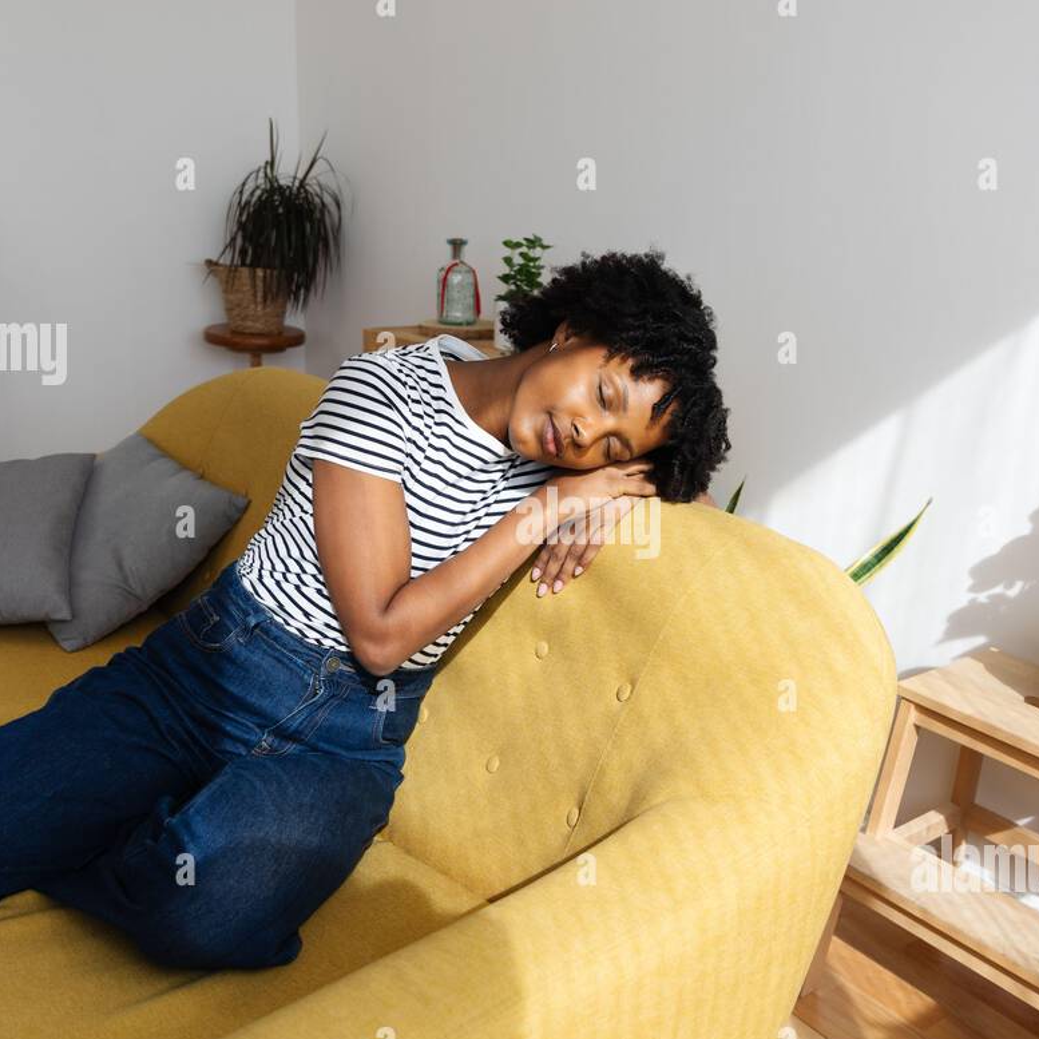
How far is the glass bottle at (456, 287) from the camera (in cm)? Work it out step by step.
Opposite edges: (459, 237), (458, 327)
Real size ≈ 22.2 cm
Size in pixels = sqrt((459 - 458)^2 + (327 - 237)^2) = 90 px
Focal length ≈ 1210 px
Distance = focal length * real size / size in pixels = 1210 * 22.2 / 90 = 298.5 cm
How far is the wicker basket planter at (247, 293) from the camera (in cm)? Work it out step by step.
Opposite edges: (206, 263), (280, 331)
Real size ≈ 31.8 cm
Size in pixels = sqrt((280 - 206)^2 + (331 - 263)^2) = 100 px
Distance = focal length * real size / size in pixels = 1210 * 31.8 / 100 = 384.8 cm
